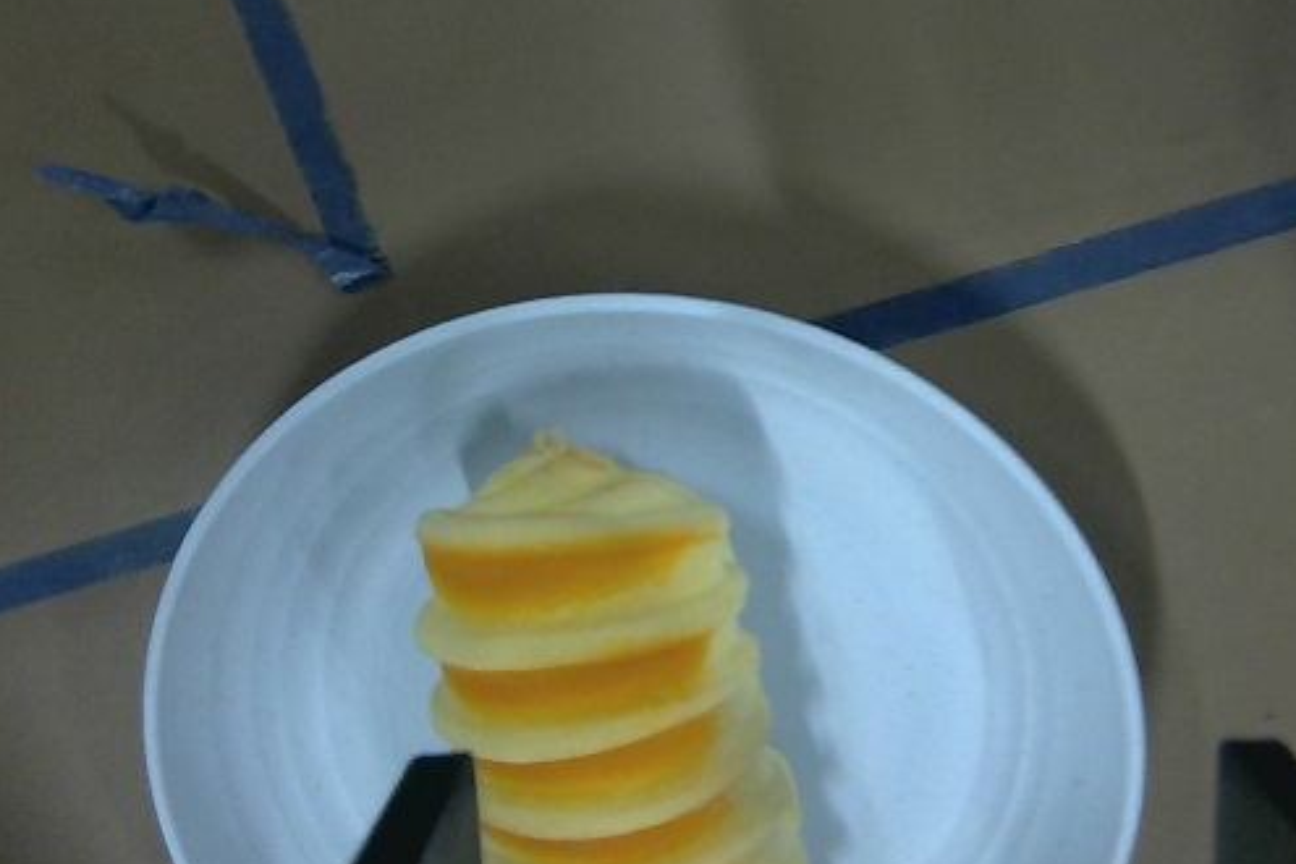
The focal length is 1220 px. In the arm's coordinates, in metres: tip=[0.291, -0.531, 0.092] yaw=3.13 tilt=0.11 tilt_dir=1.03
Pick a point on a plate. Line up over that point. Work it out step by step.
Plate: pixel (933, 616)
Going straight down, the gripper lands at: (832, 519)
Gap right in the picture ≈ 0.020 m
Gap up in the picture ≈ -0.022 m
Picture right, in the arm's axes = (cos(yaw), sin(yaw)) = (cos(3.13), sin(3.13)) = (-1.000, 0.012)
Picture up, in the arm's axes = (-sin(yaw), cos(yaw)) = (-0.012, -1.000)
Move = gap right × picture right + gap up × picture up = 0.020 × (-1.000, 0.012) + (-0.022) × (-0.012, -1.000) = (-0.020, 0.022) m
New position = tip + move = (0.291, -0.531) + (-0.020, 0.022) = (0.271, -0.509) m
Distance to move = √((-0.020)² + 0.022²) = 0.030 m
Lined up to begin with (within 0.02 m)? 0.030 ≥ 0.02, so no
